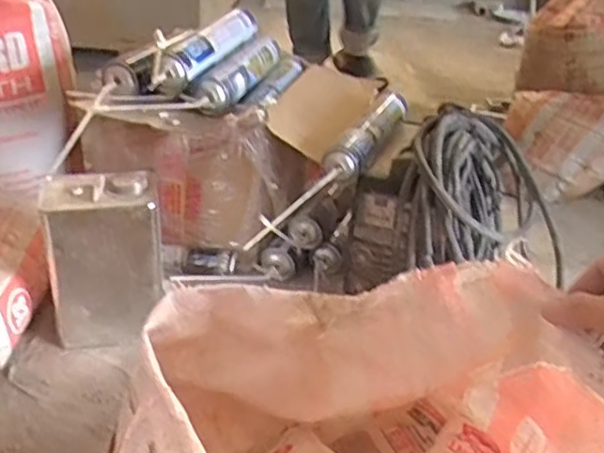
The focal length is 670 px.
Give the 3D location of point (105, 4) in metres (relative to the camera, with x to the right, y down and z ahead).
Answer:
(-0.596, -0.675, 2.049)

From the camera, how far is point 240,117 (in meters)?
1.072

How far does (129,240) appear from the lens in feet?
3.110

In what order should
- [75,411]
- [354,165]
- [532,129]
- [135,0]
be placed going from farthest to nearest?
[135,0]
[532,129]
[354,165]
[75,411]

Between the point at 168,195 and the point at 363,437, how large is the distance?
27.30 inches

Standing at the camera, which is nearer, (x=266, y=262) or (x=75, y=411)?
(x=75, y=411)

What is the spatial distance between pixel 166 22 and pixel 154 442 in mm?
1862

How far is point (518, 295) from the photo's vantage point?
18.37 inches

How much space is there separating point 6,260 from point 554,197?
1.153 metres

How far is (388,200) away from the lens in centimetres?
106.2

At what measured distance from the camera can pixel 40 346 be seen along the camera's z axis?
1.012 meters

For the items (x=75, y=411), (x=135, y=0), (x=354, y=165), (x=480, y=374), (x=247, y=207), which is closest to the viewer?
(x=480, y=374)

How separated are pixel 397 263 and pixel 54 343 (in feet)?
1.773

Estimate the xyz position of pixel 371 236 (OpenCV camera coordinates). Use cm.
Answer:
(11.2, 1.6, 107.1)

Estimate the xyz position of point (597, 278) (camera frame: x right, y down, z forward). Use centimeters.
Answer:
(19.2, 3.4, 42.5)

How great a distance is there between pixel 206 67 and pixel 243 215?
0.262m

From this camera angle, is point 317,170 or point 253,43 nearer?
point 317,170

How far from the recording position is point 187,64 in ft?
3.429

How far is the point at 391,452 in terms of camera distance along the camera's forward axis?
0.592 meters

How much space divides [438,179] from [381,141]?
0.199 meters

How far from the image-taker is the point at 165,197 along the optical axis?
118.5cm

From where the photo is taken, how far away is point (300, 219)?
1.184 m
